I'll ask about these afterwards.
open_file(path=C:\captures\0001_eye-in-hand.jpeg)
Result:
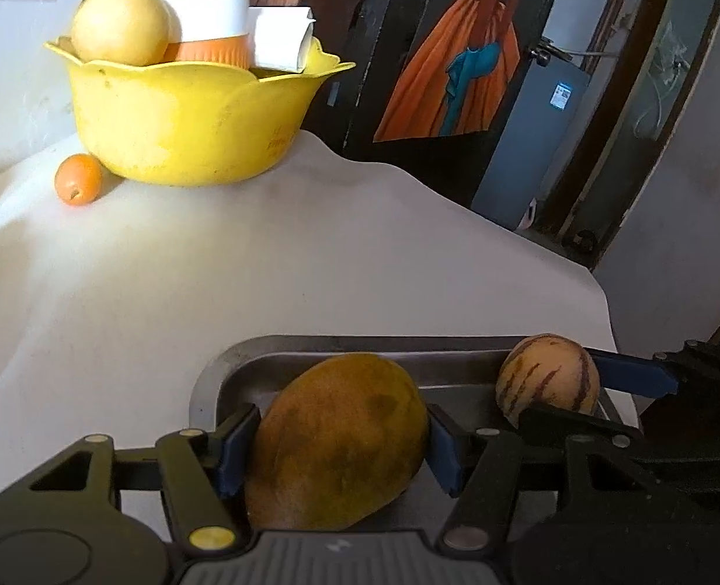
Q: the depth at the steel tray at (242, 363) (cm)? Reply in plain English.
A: From the lens, the steel tray at (242, 363) is about 17.2 centimetres away.
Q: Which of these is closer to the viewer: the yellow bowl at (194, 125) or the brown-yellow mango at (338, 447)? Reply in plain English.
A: Comparing the yellow bowl at (194, 125) with the brown-yellow mango at (338, 447), the nearer to the camera is the brown-yellow mango.
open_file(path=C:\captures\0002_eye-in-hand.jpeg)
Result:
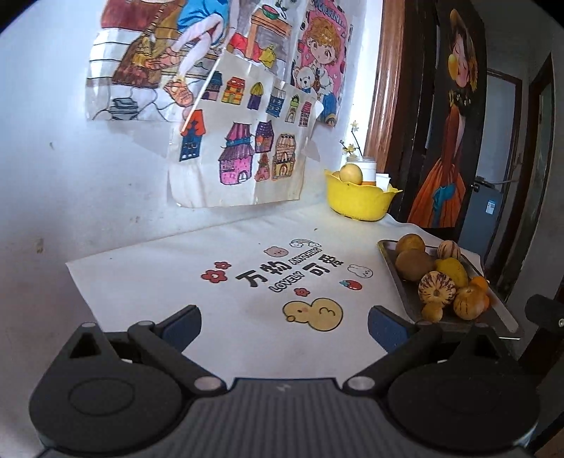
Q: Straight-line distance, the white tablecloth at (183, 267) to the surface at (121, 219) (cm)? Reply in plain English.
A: The estimated distance from the surface at (121, 219) to the white tablecloth at (183, 267) is 11.7 centimetres.
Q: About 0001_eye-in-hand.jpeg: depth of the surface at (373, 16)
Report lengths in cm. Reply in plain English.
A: From where the picture was taken, the surface at (373, 16) is about 51.4 centimetres away.
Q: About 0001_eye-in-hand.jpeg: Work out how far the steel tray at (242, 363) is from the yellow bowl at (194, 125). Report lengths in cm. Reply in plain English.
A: The steel tray at (242, 363) and the yellow bowl at (194, 125) are 14.4 centimetres apart.
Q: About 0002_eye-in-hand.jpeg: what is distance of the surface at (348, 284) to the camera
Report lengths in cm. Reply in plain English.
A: From the lens, the surface at (348, 284) is about 34.4 centimetres away.
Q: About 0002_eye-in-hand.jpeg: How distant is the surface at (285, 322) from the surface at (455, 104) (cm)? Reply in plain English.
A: A straight line from the surface at (455, 104) to the surface at (285, 322) would be 129.4 centimetres long.
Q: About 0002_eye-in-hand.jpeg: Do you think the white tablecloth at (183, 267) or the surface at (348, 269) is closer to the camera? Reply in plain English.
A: Of the two, the white tablecloth at (183, 267) and the surface at (348, 269), the one nearest the camera is the white tablecloth at (183, 267).
